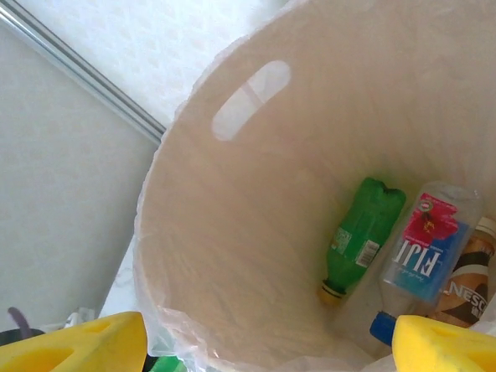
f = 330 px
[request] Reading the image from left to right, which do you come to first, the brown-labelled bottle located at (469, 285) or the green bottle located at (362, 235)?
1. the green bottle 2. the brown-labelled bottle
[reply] 1. the green bottle
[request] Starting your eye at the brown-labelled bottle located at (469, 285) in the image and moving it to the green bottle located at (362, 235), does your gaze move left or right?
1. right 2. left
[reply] 2. left
